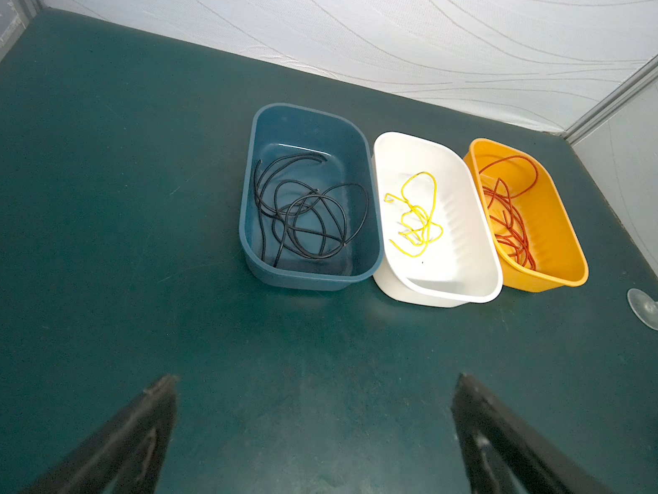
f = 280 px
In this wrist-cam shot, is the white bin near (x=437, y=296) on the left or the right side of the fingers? Right
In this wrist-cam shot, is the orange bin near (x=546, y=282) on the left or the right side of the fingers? Right
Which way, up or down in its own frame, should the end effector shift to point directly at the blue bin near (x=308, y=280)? Down
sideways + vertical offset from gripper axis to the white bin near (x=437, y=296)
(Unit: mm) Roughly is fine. 142 mm to the right, 112 mm down
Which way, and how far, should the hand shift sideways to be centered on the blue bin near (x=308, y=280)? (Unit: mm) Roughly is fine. 2 mm to the left
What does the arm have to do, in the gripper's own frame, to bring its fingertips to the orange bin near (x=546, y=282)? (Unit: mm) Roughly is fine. 323 mm to the right, 142 mm down, 249 mm forward
